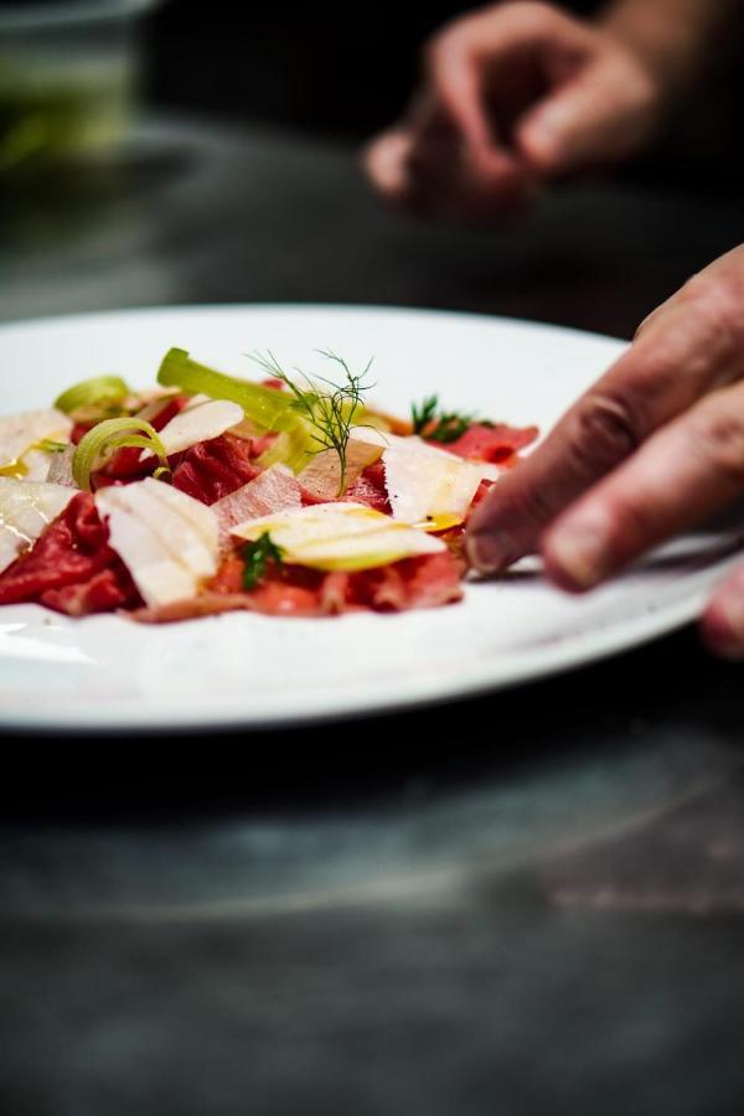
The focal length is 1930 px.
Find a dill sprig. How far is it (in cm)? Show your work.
Location: (324, 402)
Endpoints: (269, 350), (345, 486)
Apparent span = √((345 - 269)² + (486 - 350)²) = 156 px
Actual span ≈ 4.1 cm
Depth = focal length · actual span / apparent span = 1930 · 4.1 / 156 = 50.7 cm
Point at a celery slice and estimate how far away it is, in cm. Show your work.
Location: (228, 388)
Endpoints: (163, 362), (296, 419)
Apparent span = √((296 - 163)² + (419 - 362)²) = 145 px
Actual span ≈ 3.9 cm
Depth = focal length · actual span / apparent span = 1930 · 3.9 / 145 = 51.9 cm
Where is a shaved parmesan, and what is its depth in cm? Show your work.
Location: (341, 536)
Endpoints: (232, 528), (445, 548)
Apparent span = √((445 - 232)² + (548 - 528)²) = 214 px
Actual span ≈ 5.0 cm
Depth = focal length · actual span / apparent span = 1930 · 5.0 / 214 = 45.1 cm
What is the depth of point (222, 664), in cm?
41.5
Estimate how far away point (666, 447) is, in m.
0.40
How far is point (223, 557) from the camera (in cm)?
46.2
